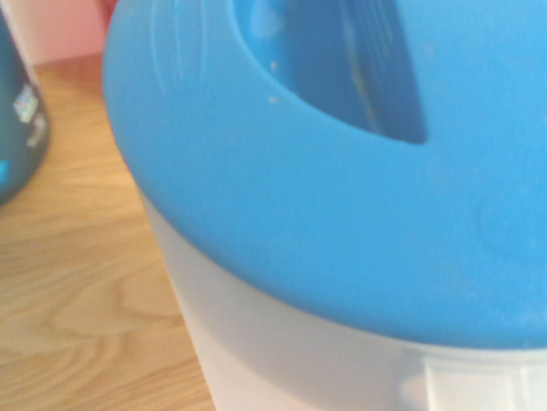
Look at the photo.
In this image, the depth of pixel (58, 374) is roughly 36.7 centimeters.
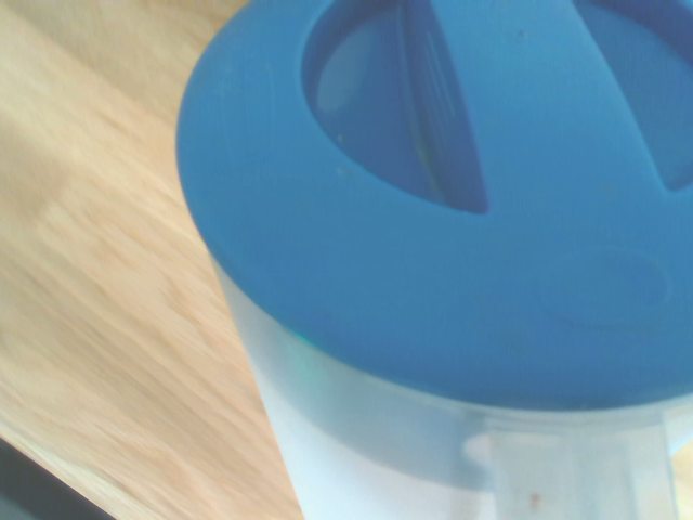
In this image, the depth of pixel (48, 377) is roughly 38.6 centimeters.
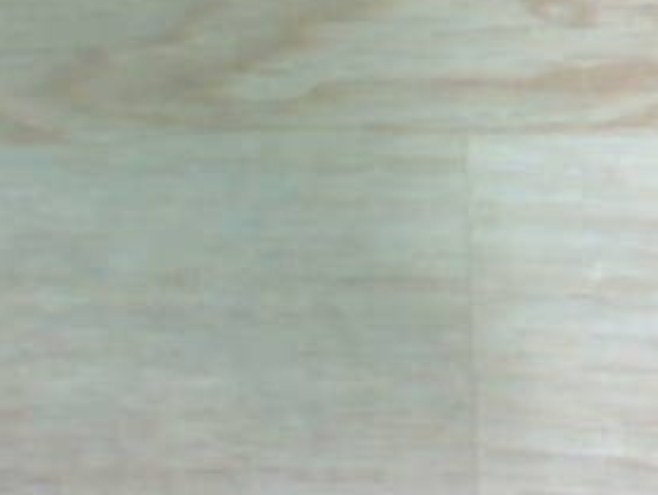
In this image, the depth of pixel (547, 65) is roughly 21.1 centimeters.
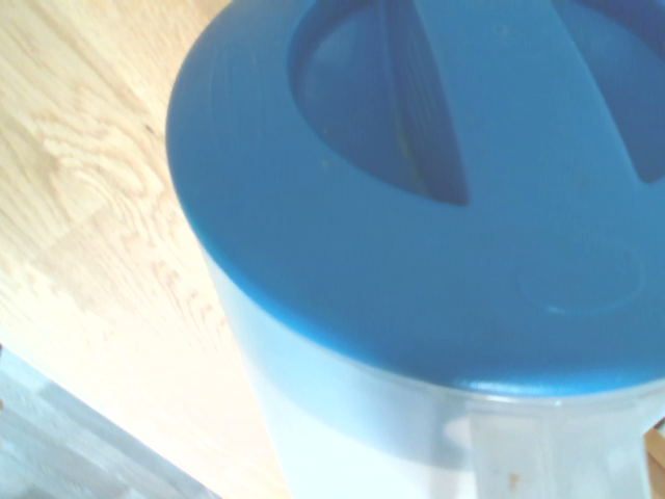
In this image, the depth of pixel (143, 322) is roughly 40.4 centimeters.
